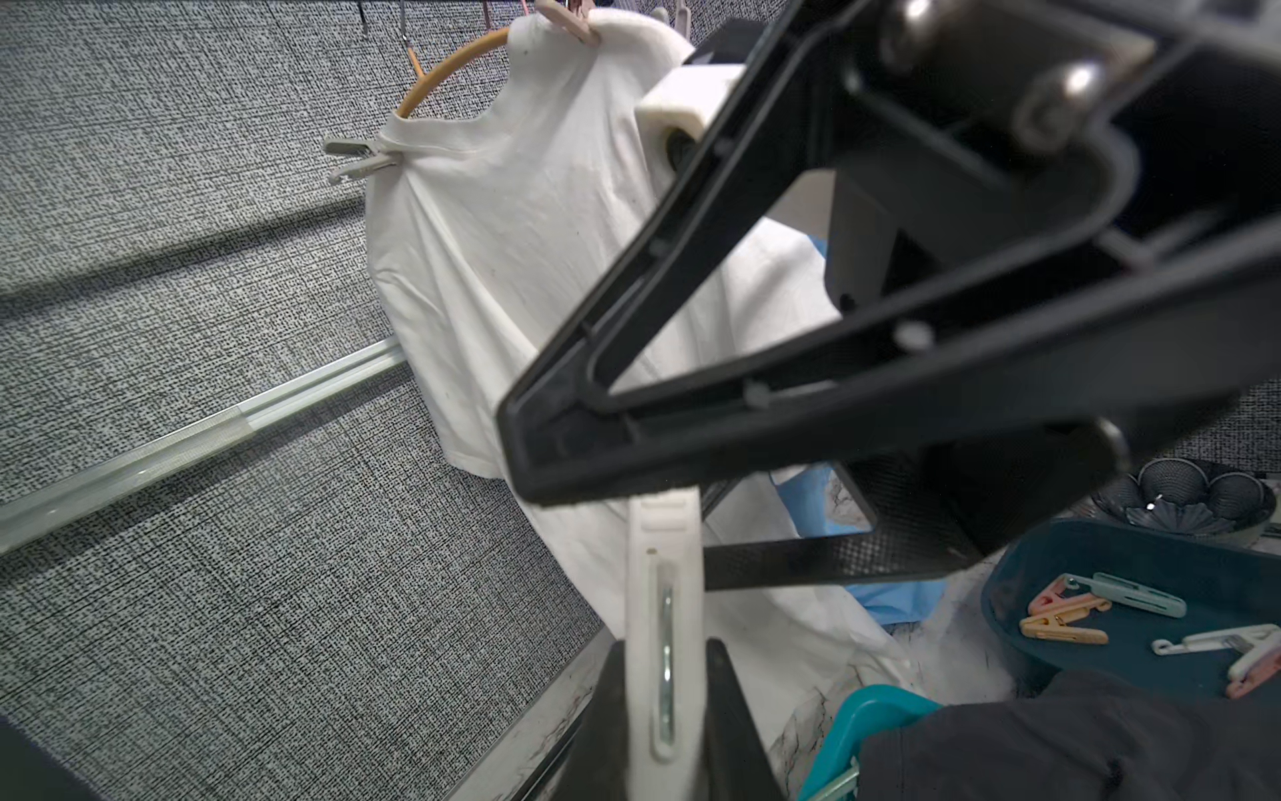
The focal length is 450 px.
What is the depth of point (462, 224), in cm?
37.6
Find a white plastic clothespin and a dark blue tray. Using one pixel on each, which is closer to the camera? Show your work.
White plastic clothespin: pixel (664, 649), depth ≈ 7.9 cm
Dark blue tray: pixel (1176, 560), depth ≈ 37.9 cm
Depths: 7.9 < 37.9
Answer: white plastic clothespin
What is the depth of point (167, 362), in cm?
42.5
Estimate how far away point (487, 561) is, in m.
0.625
